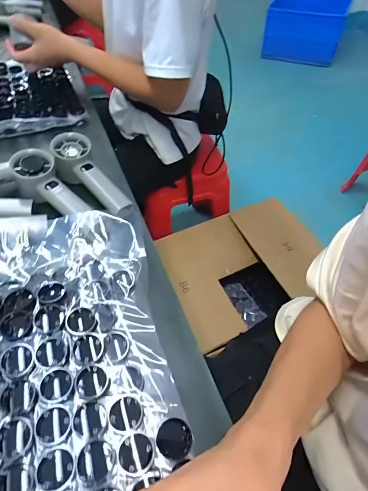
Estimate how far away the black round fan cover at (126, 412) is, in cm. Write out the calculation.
Endpoints: (125, 396), (125, 431)
True span ≈ 3.1 cm
Apparent span = 431 − 396 = 35 px
Focal length ≈ 300 px
Depth = focal length × true span / apparent span = 300 × 3.1 / 35 = 26.6 cm
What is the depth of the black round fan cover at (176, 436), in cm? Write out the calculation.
Endpoints: (174, 418), (174, 460)
True span ≈ 3.7 cm
Apparent span = 460 − 418 = 42 px
Depth = focal length × true span / apparent span = 300 × 3.7 / 42 = 26.4 cm
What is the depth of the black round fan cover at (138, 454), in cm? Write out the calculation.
Endpoints: (136, 433), (136, 474)
True span ≈ 3.4 cm
Apparent span = 474 − 433 = 41 px
Depth = focal length × true span / apparent span = 300 × 3.4 / 41 = 24.9 cm
